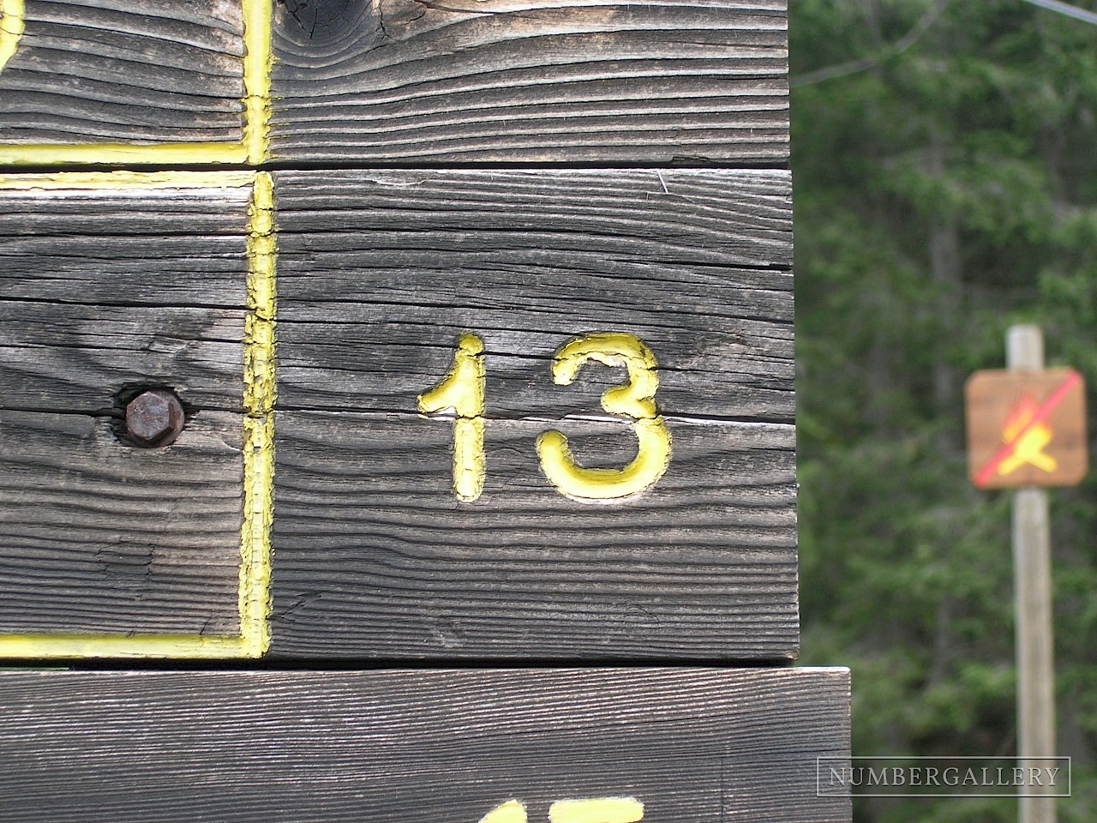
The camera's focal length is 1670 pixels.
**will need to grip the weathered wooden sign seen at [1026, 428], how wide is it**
Approximately 250mm.

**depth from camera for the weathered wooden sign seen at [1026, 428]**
It's roughly 3518mm from the lens.

